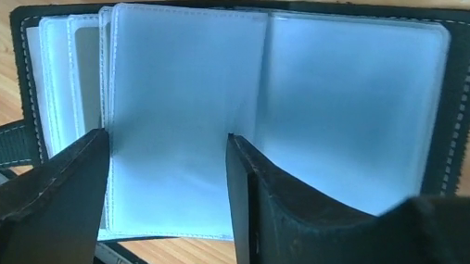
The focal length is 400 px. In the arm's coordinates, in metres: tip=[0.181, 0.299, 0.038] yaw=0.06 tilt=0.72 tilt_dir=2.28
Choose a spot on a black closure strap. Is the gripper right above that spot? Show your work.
Black closure strap: at (2, 152)
Going straight down, the gripper lands at: (166, 140)
Offset right in the picture ≈ -0.052 m
Offset up in the picture ≈ -0.003 m
Picture right, in the arm's axes = (cos(yaw), sin(yaw)) = (cos(0.06), sin(0.06)) = (0.998, 0.060)
Picture up, in the arm's axes = (-sin(yaw), cos(yaw)) = (-0.060, 0.998)
Move = offset right * picture right + offset up * picture up = -0.052 * (0.998, 0.060) + (-0.003) * (-0.060, 0.998) = (-0.052, -0.006) m
New position = tip + move = (0.181, 0.299) + (-0.052, -0.006) = (0.129, 0.293) m
Length of the move = sqrt((-0.052)^2 + (-0.006)^2) = 0.052 m
Lined up (within 0.02 m)? 0.052 >= 0.02, so no
